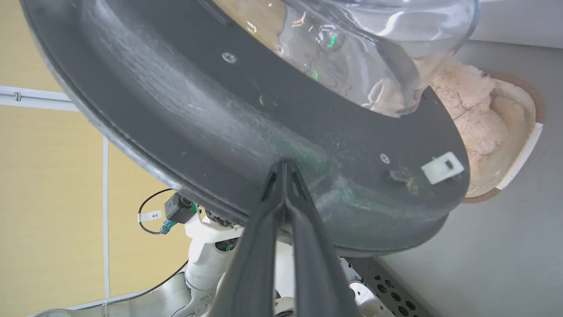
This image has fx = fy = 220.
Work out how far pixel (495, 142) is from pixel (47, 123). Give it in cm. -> The distance is about 173.3 cm.
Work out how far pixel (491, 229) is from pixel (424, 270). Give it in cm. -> The distance is about 19.3 cm.
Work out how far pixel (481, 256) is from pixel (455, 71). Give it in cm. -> The distance is about 41.5 cm.
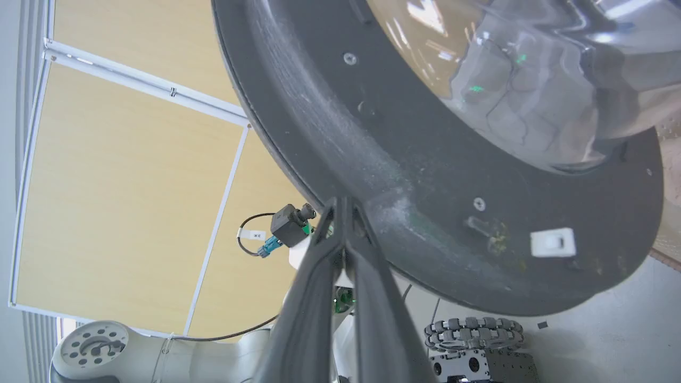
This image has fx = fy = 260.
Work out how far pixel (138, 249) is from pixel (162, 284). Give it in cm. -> The distance is about 16.1 cm.
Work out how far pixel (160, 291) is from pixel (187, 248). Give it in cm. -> The distance is about 20.3 cm.
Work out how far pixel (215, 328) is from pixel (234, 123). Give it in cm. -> The distance is about 83.1 cm.
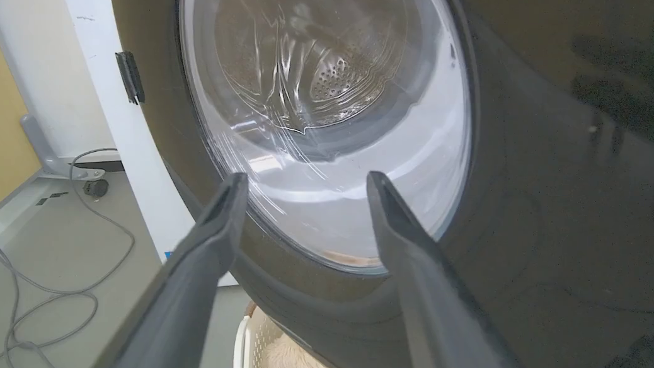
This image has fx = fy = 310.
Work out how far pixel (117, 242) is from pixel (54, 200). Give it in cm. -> The distance is about 36.9 cm.
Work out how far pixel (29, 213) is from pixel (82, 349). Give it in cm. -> The distance is about 58.1 cm.
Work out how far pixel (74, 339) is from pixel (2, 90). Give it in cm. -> The distance is about 71.0 cm.
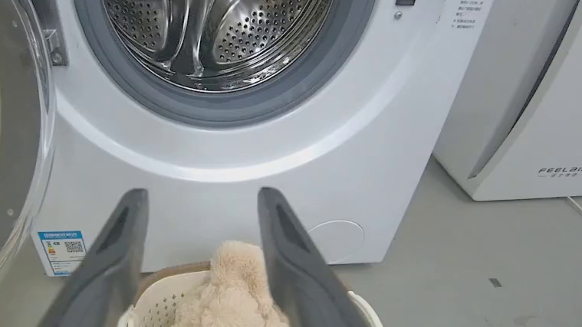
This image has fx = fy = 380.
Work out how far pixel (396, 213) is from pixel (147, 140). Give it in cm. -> The distance is about 41.5 cm.
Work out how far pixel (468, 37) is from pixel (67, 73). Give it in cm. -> The distance is about 48.1 cm.
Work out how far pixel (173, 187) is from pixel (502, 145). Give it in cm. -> The distance is about 70.6 cm.
